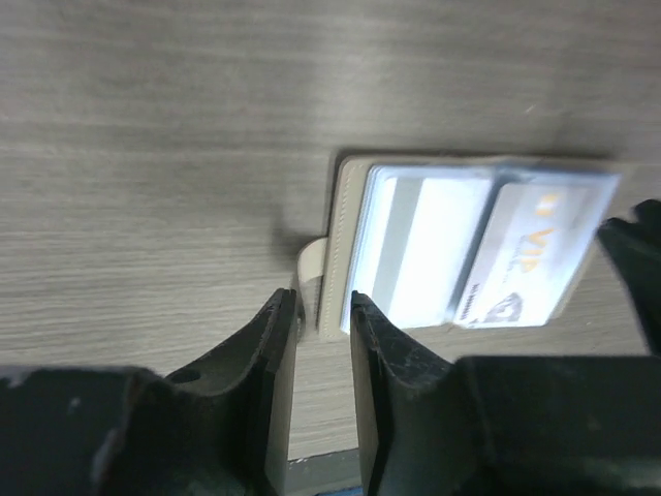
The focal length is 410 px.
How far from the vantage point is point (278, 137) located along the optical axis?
157 millimetres

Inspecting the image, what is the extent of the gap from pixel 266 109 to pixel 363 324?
9.0 cm

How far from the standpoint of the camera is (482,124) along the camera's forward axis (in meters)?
0.18

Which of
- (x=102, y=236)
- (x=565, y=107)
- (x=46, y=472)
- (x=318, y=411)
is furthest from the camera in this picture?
(x=318, y=411)

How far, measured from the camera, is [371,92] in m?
0.16

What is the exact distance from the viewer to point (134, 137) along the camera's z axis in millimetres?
143

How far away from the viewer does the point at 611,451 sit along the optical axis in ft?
0.10

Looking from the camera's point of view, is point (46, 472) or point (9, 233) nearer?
point (46, 472)

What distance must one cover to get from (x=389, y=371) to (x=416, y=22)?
0.13 m

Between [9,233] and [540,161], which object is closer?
[9,233]

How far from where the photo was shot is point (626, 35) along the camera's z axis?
0.567 ft

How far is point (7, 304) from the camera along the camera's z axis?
0.16 meters

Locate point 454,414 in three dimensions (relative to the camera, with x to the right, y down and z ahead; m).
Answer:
(0.013, 0.017, 0.042)

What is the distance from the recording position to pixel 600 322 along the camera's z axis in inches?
11.64

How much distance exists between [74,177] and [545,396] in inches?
6.37

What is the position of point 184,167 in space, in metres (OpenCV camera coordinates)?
(-0.056, -0.031, 0.154)

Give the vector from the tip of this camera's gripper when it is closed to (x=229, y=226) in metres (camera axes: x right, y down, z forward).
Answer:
(-0.040, -0.028, 0.023)

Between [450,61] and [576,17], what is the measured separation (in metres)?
0.06

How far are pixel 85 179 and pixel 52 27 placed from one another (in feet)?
0.16

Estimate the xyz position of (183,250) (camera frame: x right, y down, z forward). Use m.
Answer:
(-0.063, 0.000, 0.173)

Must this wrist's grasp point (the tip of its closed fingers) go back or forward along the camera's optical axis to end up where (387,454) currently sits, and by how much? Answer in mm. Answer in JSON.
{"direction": "back", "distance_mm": 83}

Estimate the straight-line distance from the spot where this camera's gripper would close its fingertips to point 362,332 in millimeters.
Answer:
47

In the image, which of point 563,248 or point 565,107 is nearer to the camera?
point 565,107

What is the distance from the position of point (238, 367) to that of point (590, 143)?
20.5 cm

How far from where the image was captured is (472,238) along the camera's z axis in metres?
0.20

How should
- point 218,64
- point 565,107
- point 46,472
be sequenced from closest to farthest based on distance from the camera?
point 46,472 → point 218,64 → point 565,107

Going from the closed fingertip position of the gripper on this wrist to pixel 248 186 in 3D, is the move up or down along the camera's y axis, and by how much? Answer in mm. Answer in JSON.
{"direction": "up", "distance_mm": 44}
